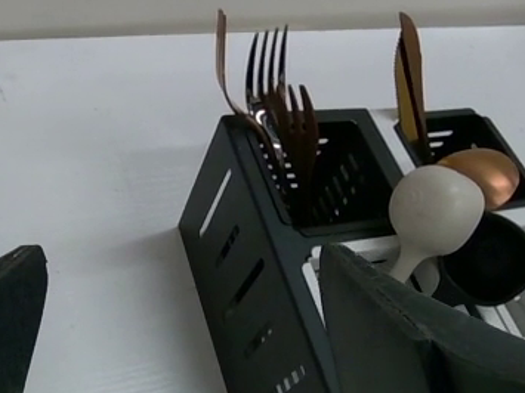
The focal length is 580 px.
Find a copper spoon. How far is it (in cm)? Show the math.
Pixel: (494, 172)
Edges: (463, 150), (511, 196)
Size in the image = sqrt((511 - 463)^2 + (196 - 150)^2) = 66 px
True size ≈ 3.6 cm
Distance = focal length * true size / size in the image = 580 * 3.6 / 66 = 31.6 cm
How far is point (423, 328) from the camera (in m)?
0.087
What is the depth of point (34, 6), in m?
0.511
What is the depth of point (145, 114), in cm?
51.4
